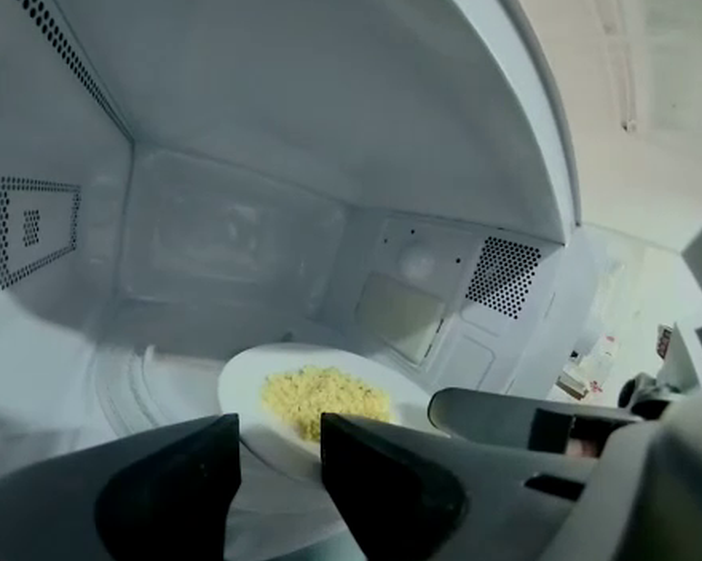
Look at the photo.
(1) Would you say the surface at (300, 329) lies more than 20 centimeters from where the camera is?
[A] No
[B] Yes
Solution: B
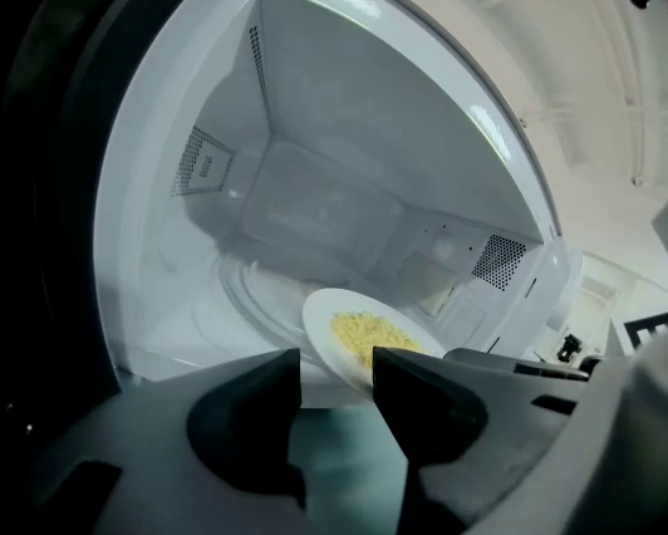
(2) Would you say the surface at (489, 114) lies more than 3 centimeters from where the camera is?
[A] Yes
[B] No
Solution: A
